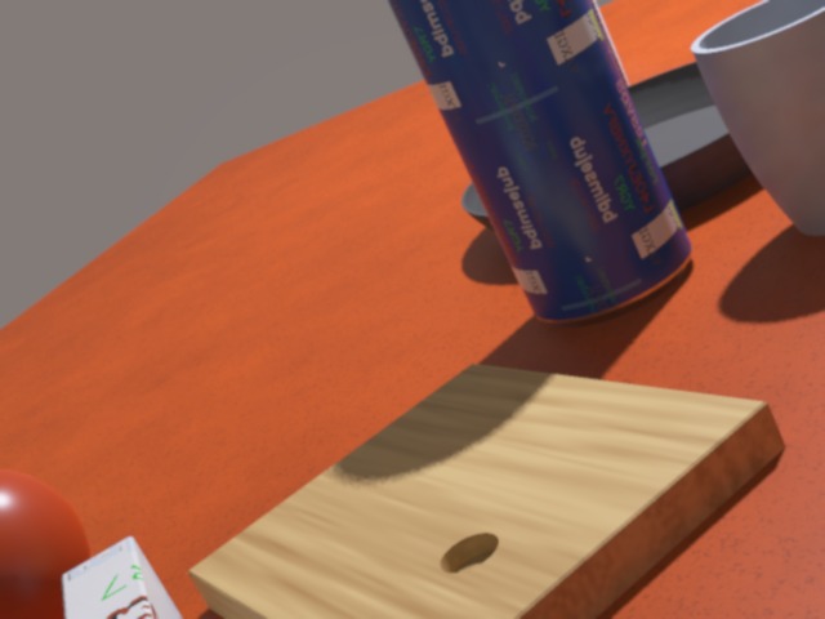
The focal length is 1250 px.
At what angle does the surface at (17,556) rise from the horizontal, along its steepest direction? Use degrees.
77 degrees.
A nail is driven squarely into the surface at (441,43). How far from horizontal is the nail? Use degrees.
0 degrees.
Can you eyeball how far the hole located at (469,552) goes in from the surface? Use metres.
0.005 meters.
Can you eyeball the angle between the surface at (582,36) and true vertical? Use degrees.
0 degrees.
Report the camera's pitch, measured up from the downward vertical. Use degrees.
73 degrees.
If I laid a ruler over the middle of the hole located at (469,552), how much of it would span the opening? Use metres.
0.013 meters.
